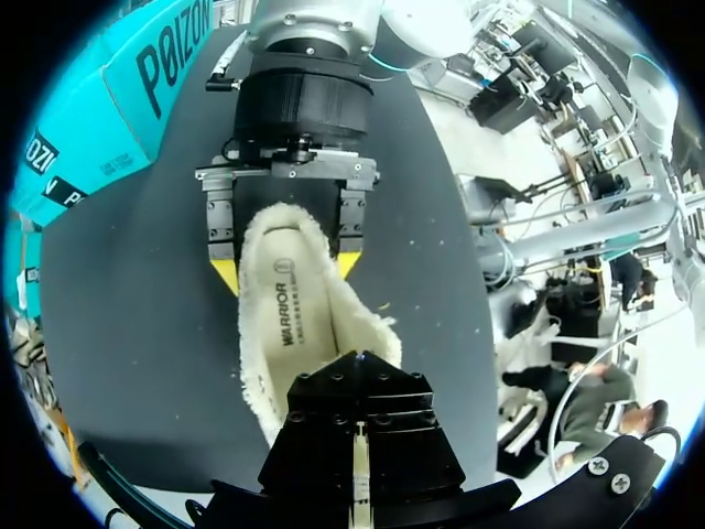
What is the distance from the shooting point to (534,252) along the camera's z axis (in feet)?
2.511

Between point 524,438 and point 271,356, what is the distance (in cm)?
195.3

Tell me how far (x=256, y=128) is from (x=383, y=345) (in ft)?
0.412

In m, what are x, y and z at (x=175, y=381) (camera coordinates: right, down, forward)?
(-0.172, 0.104, 0.148)

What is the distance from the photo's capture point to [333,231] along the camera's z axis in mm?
228

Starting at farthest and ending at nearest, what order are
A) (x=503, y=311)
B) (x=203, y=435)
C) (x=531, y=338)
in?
(x=531, y=338)
(x=503, y=311)
(x=203, y=435)

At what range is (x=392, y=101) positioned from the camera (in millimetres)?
295

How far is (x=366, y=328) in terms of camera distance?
130 mm

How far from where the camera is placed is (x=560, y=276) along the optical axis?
1.669m

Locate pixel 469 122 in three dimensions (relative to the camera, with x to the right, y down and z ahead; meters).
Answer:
(0.993, -1.332, 1.613)

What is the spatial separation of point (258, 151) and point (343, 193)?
0.235ft

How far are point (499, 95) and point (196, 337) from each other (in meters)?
2.225

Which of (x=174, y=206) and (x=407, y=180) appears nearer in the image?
(x=174, y=206)

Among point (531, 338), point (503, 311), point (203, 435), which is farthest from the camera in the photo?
point (531, 338)

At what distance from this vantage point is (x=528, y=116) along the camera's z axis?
52.31 inches

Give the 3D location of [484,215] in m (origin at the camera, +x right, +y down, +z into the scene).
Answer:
(0.569, -0.254, 0.935)

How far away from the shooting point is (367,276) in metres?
0.234

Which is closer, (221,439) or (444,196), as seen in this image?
(221,439)

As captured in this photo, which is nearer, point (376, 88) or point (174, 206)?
point (174, 206)

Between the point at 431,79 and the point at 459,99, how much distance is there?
1.197 ft

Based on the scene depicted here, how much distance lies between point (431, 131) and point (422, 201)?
0.146m

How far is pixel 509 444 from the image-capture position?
1.078 meters

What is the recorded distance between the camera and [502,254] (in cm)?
88.2
